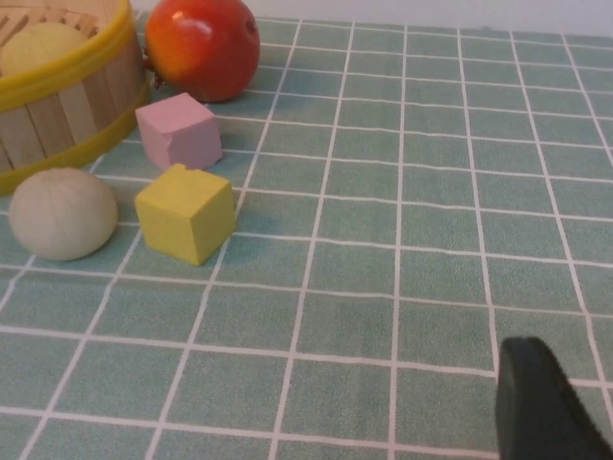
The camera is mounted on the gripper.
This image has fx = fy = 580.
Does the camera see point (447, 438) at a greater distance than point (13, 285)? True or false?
false
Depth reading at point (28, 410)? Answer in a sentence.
The depth is 254 millimeters.
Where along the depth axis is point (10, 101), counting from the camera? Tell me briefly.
Looks like 330 millimeters.
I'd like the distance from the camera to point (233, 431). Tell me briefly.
243 millimeters from the camera.
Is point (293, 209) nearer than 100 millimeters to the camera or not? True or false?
false
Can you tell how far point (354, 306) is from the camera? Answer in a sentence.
Point (354, 306) sits about 292 millimeters away.
